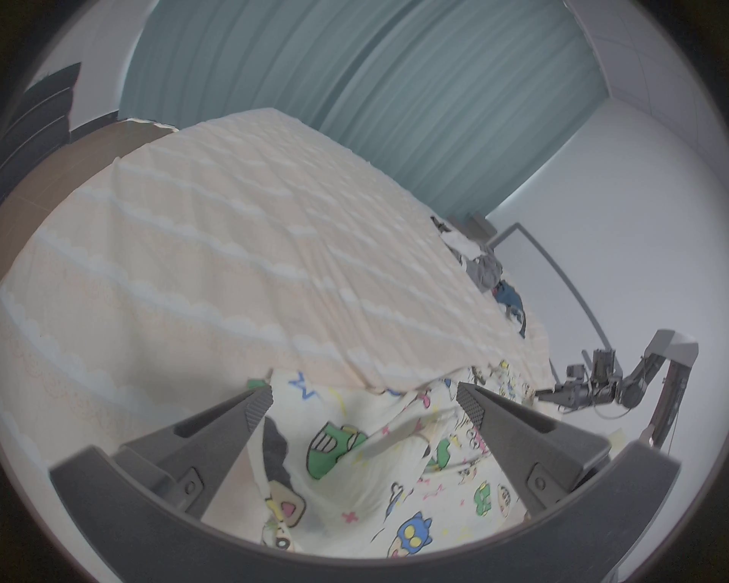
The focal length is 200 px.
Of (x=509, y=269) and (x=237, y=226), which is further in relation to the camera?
(x=509, y=269)

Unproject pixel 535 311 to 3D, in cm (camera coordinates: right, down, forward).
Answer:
(128.6, 15.2, 117.9)

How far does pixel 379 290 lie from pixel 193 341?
227 mm

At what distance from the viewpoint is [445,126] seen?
106.2 cm

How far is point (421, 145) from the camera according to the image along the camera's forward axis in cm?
116.2

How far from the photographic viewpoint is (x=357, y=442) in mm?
118

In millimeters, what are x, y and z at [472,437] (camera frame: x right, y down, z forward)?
(140, 190, 199)

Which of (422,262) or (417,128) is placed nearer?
(422,262)

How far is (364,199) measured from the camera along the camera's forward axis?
1.625 feet

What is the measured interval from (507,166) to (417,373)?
203.1 centimetres

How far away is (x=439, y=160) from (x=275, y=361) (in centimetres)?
166.3

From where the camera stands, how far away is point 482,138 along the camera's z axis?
112.2 centimetres

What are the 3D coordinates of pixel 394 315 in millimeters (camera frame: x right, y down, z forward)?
(42, 33, 270)

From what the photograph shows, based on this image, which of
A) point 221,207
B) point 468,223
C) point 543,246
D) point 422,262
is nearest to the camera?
point 221,207

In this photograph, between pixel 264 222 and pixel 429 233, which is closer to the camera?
pixel 264 222

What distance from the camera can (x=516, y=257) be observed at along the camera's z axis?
4.650 feet

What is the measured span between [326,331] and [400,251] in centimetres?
28.7

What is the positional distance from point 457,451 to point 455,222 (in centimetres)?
195.8

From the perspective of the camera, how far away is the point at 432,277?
1.469 feet

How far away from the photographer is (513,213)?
1.53 m

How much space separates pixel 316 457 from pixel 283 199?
12.51 inches

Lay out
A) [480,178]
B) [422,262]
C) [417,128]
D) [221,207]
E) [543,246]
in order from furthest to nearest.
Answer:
[480,178]
[543,246]
[417,128]
[422,262]
[221,207]

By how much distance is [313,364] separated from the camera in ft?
0.52
